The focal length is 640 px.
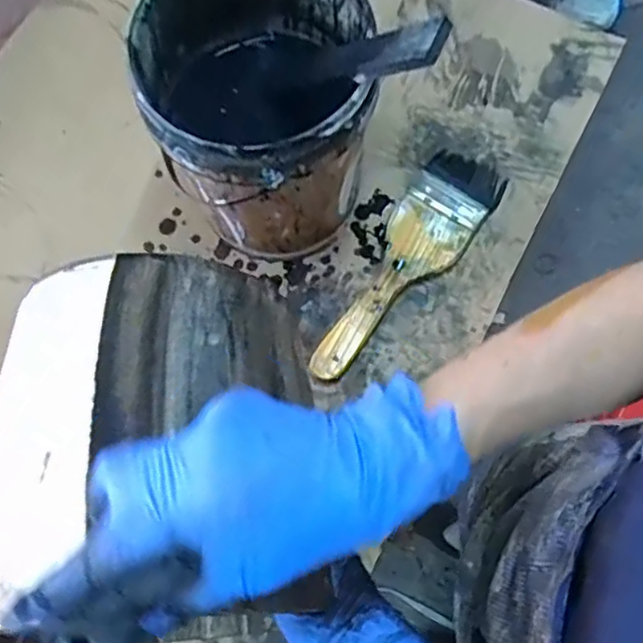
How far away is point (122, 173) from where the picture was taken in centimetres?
65.0

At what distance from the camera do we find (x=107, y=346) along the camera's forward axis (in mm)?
339

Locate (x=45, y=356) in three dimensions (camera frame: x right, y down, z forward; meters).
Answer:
(-0.147, 0.021, 0.349)

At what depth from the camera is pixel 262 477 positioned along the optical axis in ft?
0.739

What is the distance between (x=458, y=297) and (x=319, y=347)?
13.5 cm

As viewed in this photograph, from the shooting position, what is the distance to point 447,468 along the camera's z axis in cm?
24.0

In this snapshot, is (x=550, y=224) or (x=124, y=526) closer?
(x=124, y=526)

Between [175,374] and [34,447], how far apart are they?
77 mm

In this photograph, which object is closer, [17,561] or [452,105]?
[17,561]

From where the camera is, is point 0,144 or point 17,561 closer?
point 17,561

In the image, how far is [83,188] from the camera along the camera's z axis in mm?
648

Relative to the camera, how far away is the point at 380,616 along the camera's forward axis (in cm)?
29.7

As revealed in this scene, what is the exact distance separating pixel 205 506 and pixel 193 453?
0.021 meters

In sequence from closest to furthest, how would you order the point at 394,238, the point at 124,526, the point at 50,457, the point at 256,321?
the point at 124,526
the point at 50,457
the point at 256,321
the point at 394,238

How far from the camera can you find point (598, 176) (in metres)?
1.424

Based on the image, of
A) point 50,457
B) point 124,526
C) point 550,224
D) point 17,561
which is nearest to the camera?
point 124,526

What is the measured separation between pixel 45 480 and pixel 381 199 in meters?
0.423

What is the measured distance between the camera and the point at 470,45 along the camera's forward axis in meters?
0.661

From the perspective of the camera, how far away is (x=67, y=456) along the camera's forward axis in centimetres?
30.3

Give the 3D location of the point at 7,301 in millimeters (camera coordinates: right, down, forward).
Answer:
(-285, -13, 605)

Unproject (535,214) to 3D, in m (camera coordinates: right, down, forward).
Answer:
(0.201, -0.096, 0.612)

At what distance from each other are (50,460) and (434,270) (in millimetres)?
388

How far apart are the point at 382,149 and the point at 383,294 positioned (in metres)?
0.156
